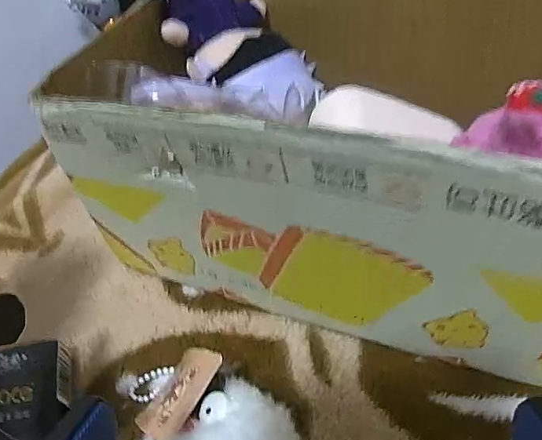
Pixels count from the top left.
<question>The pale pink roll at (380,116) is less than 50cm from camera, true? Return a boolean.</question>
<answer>true</answer>
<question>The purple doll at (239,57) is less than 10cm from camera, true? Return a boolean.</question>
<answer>false</answer>
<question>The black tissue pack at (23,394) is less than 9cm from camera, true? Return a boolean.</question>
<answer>false</answer>
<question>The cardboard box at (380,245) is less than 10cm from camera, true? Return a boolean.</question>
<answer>false</answer>
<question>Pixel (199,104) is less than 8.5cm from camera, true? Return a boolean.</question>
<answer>false</answer>
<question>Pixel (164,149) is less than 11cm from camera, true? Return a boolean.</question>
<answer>false</answer>
